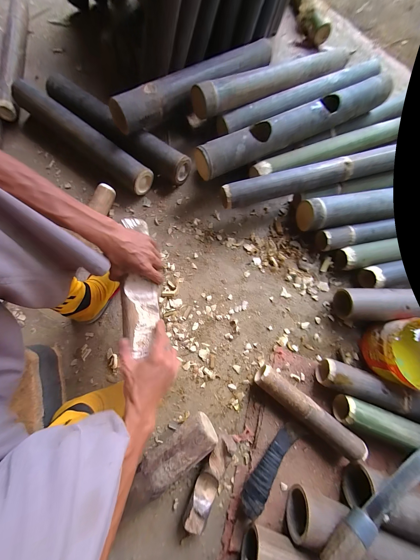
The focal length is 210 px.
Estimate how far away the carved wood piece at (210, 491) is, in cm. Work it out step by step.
Endpoints: (228, 435), (188, 534)
True size ≈ 22.9 cm
Apparent size = √((228 − 188)² + (534 − 435)²) = 107 px
Distance from the camera = focal length × true size ÷ apparent size = 210 × 22.9 ÷ 107 = 44.9 cm
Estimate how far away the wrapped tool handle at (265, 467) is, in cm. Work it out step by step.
Endpoints: (287, 426), (245, 517)
True size ≈ 21.5 cm
Apparent size = √((287 − 245)² + (517 − 426)²) = 100 px
Distance from the camera = focal length × true size ÷ apparent size = 210 × 21.5 ÷ 100 = 45.1 cm
